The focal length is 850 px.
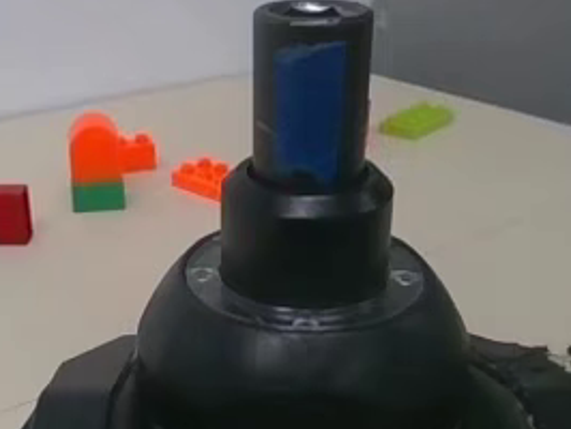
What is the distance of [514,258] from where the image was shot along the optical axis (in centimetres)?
45.6

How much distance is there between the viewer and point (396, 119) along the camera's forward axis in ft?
2.206

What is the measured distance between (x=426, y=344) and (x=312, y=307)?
0.011 m

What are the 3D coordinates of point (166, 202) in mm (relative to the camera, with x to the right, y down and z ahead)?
(-73, -7, 515)

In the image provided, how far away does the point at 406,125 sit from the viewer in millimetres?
663

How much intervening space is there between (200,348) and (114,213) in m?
0.429

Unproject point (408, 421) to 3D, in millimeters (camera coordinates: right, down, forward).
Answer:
(11, 19, 76)

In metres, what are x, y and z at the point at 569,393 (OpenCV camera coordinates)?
(0.025, 0.016, 0.076)

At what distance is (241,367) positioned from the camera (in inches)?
2.89

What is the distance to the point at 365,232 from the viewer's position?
0.253 ft

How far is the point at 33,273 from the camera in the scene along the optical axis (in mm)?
421

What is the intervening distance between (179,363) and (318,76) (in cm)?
2.8

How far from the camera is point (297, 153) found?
75mm

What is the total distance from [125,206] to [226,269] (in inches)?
17.09

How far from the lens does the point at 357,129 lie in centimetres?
7.6

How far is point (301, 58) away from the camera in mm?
72

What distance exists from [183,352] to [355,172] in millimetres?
23
